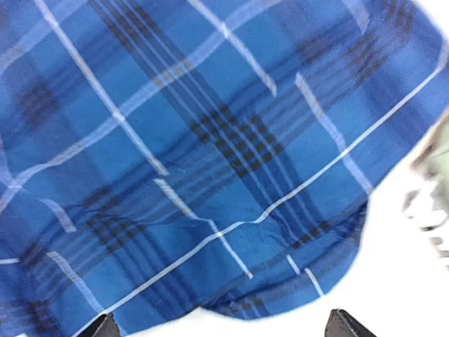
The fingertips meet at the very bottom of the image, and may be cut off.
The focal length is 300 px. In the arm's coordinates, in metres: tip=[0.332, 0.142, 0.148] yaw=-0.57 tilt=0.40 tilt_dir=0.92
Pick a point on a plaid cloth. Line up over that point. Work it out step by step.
Plaid cloth: pixel (168, 142)
Where the gripper would land: (215, 242)
Offset right in the image ≈ -0.033 m
Offset up in the image ≈ 0.075 m
Image right, in the arm's axes = (cos(yaw), sin(yaw)) = (cos(-0.57), sin(-0.57)) = (0.842, -0.540)
Image up, in the arm's axes = (-sin(yaw), cos(yaw)) = (0.540, 0.842)
Move = offset right * image right + offset up * image up = -0.033 * (0.842, -0.540) + 0.075 * (0.540, 0.842) = (0.013, 0.081) m
New position = tip + move = (0.332, 0.142) + (0.013, 0.081) = (0.345, 0.223) m
Length of the move = sqrt(0.013^2 + 0.081^2) = 0.082 m
Lined up to begin with (within 0.02 m)? 0.082 >= 0.02, so no
